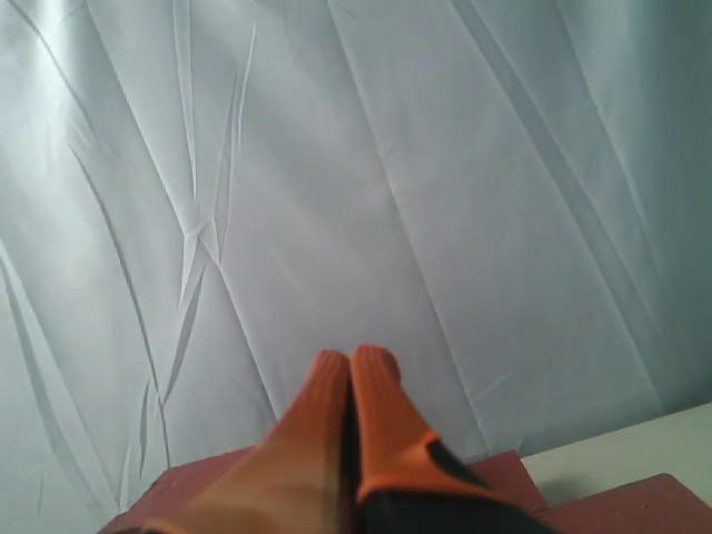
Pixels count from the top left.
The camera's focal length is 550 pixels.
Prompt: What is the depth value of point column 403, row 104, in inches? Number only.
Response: 26.7

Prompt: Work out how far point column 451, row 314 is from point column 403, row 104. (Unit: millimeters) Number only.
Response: 272

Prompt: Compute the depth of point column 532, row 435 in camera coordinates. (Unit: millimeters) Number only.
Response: 708

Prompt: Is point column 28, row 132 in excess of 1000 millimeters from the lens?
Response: No.

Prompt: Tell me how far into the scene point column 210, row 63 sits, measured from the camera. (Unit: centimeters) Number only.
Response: 70.2

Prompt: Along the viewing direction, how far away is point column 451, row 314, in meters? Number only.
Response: 0.704

